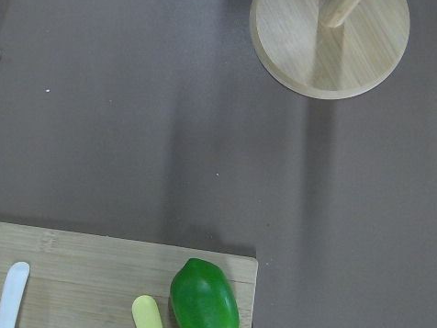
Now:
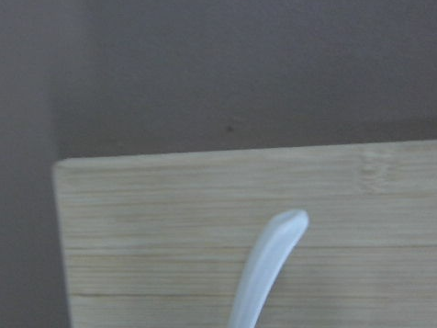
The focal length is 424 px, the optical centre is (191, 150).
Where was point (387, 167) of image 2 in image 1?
[52, 241]
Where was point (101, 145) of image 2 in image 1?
out of view
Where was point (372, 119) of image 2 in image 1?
[60, 218]
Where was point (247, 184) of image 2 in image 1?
out of view
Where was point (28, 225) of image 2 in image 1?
out of view
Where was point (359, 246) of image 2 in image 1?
[32, 277]
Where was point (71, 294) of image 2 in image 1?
out of view
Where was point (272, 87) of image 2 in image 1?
[19, 194]
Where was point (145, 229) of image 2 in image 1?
out of view
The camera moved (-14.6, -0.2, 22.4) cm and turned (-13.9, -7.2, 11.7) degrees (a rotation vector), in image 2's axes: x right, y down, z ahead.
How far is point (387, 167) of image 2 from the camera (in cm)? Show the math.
Same point in image 1: (52, 241)
Lens distortion: small
Corrected for the turn = (52, 241) rotated by (13.9, 7.2, -11.7) degrees = (122, 156)
Parallax in x = 122 − 387 = -265 px
Pixels from centre = 122 − 191 = -69 px
Depth = (focal length × move right − pixels from centre × move ahead) ÷ parallax = (424 × (-14.6) − (-69) × 22.4) ÷ (-265) = (-6190.4 − (-1545.6)) ÷ (-265) = -4644.8 ÷ (-265) = 17.5 cm
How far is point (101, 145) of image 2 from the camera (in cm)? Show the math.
Same point in image 1: out of view, so can't triangulate
Depth ≈ 21.0 cm
